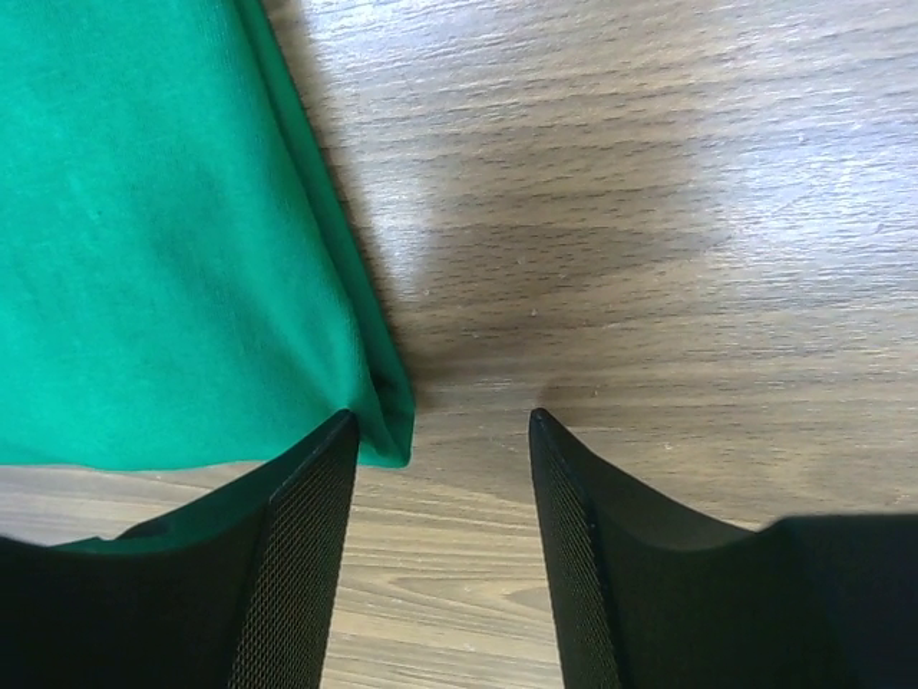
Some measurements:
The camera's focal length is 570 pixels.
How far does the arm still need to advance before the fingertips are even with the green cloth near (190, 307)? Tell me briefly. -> I'd say 16 mm.
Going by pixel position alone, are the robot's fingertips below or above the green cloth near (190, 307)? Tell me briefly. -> The robot's fingertips appear below the green cloth near (190, 307) in the photo.
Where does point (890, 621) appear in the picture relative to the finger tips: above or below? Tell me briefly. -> Point (890, 621) appears below the finger tips in the picture.
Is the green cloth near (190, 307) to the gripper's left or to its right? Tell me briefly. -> left
